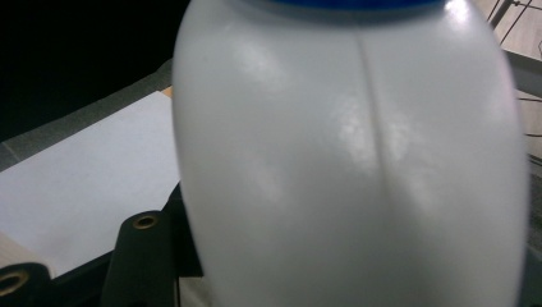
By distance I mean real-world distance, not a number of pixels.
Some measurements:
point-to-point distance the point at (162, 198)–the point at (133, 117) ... 17.5 centimetres.
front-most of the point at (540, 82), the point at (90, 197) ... The point at (90, 197).
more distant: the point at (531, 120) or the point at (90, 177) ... The point at (531, 120).
